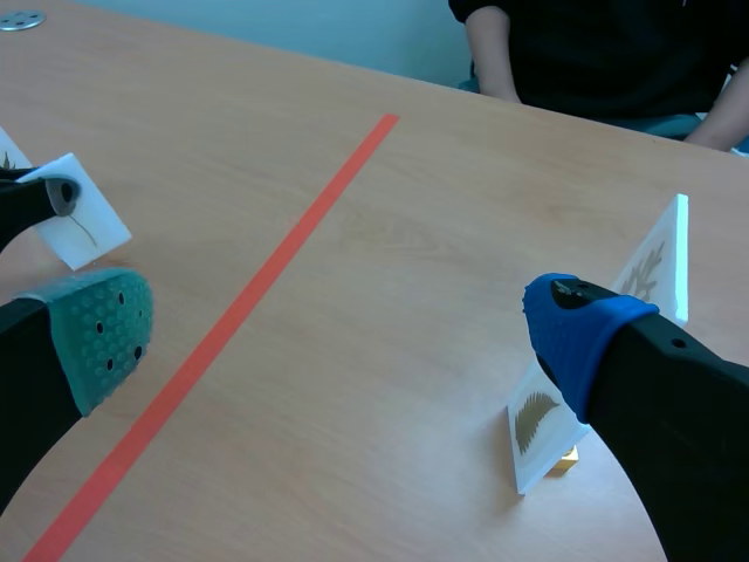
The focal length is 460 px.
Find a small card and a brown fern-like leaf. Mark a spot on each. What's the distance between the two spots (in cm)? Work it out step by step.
Small card: pixel (82, 237), depth ~ 38.7 cm
Brown fern-like leaf: pixel (540, 403), depth ~ 27.9 cm
Gap in the image plane ~ 37.0 cm
Depth gap = 38.7 - 27.9 = 10.8 cm
Total distance = sqrt(gap in the image plane**2 + depth gap**2) = sqrt(37.0**2 + 10.8**2) = 38.5 cm
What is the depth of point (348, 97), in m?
0.606
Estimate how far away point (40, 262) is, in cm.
42.7
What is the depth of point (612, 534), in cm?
29.9
